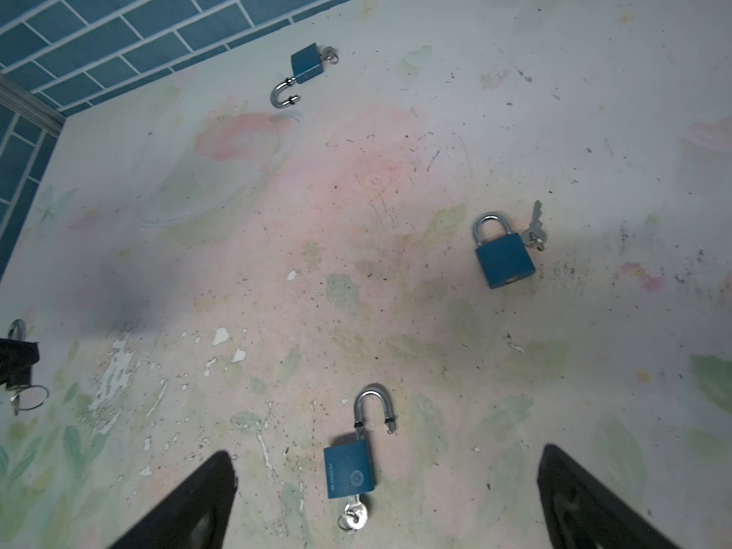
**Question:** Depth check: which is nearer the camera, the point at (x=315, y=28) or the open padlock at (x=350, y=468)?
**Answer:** the open padlock at (x=350, y=468)

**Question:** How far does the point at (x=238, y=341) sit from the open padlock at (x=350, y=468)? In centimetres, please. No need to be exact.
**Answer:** 17 cm

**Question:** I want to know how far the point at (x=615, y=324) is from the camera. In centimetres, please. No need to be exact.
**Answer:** 22 cm

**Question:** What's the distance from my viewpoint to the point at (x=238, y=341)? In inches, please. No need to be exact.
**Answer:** 13 in

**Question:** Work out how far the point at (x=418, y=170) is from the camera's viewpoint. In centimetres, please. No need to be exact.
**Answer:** 33 cm

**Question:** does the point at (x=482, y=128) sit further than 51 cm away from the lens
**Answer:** no

